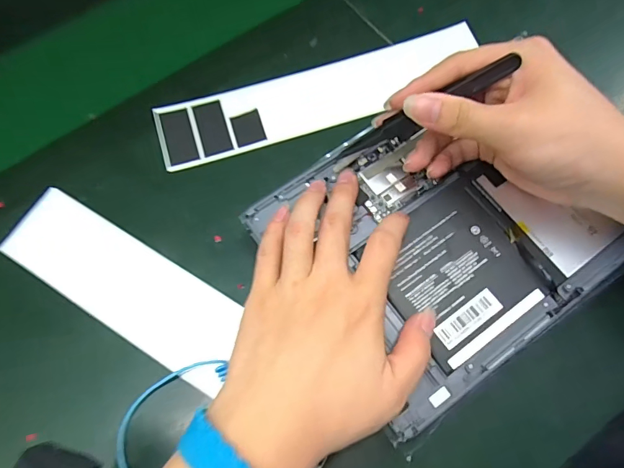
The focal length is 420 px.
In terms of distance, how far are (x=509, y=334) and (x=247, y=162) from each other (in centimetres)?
21.4

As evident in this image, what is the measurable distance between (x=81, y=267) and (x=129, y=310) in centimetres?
5.0

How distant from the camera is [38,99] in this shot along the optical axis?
533 mm

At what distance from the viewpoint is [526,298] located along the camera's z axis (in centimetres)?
25.5

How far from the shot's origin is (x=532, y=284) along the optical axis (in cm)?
25.8

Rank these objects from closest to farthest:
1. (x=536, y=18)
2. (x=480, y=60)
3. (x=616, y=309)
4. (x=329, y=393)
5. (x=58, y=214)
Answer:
(x=329, y=393) < (x=480, y=60) < (x=616, y=309) < (x=58, y=214) < (x=536, y=18)

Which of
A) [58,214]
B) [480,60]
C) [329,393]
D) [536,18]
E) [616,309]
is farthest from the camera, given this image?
[536,18]

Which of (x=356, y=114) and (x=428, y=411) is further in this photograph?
(x=356, y=114)

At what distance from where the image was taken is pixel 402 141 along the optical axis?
295mm

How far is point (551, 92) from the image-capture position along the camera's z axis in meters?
0.212

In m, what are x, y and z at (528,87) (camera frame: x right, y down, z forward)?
(0.116, -0.078, 0.225)

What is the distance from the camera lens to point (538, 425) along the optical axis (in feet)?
0.828

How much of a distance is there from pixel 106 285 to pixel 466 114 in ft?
0.851

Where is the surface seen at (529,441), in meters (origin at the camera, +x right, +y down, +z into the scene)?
(0.130, 0.124, 0.250)

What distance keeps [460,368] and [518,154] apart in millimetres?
123

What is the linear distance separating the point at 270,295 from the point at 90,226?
0.538 feet

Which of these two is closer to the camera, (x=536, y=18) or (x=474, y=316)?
(x=474, y=316)

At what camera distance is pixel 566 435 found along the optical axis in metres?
0.249

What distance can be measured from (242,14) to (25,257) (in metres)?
0.500

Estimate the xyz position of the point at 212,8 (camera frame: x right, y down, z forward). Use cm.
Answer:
(-14.7, -33.3, 62.0)

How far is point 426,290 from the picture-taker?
258 millimetres

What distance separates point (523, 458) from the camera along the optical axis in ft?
0.815

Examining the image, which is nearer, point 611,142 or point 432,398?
point 611,142
